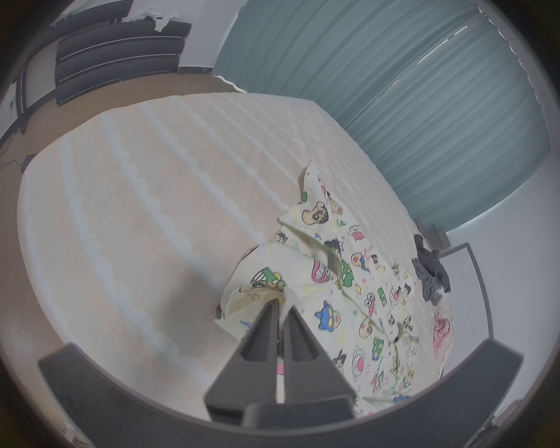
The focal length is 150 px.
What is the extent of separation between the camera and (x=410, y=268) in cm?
53.9

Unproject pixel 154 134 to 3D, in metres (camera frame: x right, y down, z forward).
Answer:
(-0.193, -0.137, 0.168)

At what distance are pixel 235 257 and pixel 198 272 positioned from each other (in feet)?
0.146

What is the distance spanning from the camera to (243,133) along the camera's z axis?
0.287 meters

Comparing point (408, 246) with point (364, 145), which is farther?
point (364, 145)

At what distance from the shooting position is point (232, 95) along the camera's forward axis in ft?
1.158

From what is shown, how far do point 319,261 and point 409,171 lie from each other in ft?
5.234

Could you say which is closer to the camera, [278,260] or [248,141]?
[278,260]

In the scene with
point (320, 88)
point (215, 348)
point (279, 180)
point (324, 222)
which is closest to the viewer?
point (215, 348)

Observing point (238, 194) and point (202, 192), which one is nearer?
point (202, 192)

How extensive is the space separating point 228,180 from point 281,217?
0.097 metres

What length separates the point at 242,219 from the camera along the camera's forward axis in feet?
0.641

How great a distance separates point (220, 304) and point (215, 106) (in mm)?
398

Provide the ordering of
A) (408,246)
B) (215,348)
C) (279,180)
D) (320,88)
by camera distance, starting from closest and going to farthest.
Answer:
(215,348) → (279,180) → (408,246) → (320,88)

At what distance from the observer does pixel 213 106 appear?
0.279 meters

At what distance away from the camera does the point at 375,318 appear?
0.243 metres

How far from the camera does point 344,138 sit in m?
0.827

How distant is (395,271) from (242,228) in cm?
45.4

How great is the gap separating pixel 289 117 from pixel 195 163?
437mm

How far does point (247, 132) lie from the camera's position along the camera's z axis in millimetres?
297

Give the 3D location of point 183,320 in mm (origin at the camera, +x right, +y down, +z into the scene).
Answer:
(-88, 88, 109)

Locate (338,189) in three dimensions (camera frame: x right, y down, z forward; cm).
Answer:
(16.5, -9.8, 40.4)

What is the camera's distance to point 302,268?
0.599 feet
